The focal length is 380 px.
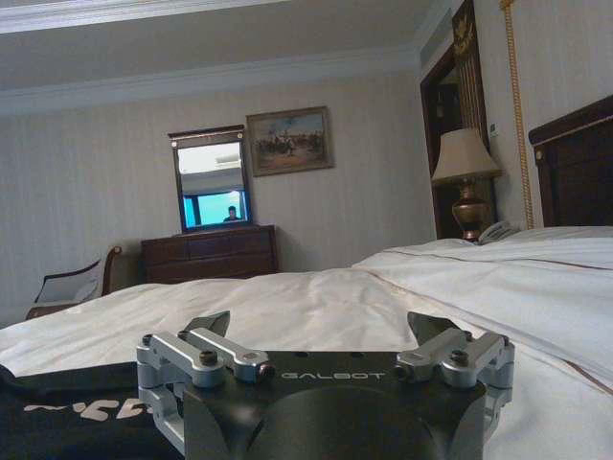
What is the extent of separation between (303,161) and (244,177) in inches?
23.31

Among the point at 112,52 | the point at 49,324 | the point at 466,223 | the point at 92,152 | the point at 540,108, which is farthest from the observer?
the point at 92,152

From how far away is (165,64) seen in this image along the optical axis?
3471 mm

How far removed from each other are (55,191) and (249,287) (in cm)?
333.8

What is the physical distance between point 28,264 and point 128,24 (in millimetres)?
2494

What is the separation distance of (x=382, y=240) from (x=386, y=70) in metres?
1.675

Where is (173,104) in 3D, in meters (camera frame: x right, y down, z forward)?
(-1.269, -1.255, 3.675)

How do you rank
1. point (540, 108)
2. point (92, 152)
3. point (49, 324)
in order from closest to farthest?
point (49, 324)
point (540, 108)
point (92, 152)

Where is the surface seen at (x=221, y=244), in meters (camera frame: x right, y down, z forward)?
(-0.691, 0.107, 3.203)

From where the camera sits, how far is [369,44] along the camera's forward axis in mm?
3551

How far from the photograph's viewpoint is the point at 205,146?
11.966 feet

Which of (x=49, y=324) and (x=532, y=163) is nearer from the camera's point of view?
(x=49, y=324)

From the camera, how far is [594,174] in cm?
159.3

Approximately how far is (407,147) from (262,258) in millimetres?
1802

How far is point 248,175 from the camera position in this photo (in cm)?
365.9

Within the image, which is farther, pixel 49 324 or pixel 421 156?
pixel 421 156

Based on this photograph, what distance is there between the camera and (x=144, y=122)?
367.4 cm

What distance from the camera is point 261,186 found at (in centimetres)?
368.6

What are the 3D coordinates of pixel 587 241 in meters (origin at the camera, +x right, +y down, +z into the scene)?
(0.514, 0.016, 0.671)

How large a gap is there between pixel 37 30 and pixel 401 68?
3.082 metres

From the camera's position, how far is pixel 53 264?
366.0 cm

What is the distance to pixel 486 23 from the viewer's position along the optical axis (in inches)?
93.57

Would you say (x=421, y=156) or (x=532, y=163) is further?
(x=421, y=156)
